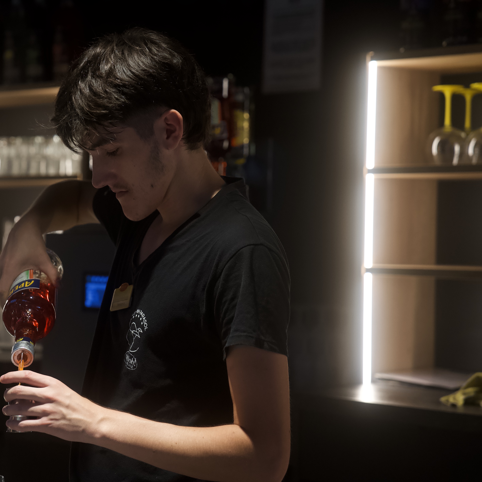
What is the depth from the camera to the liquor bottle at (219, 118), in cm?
410.0
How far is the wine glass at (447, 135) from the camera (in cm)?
368.6
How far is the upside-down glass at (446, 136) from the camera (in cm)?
368.6
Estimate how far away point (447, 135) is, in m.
3.635
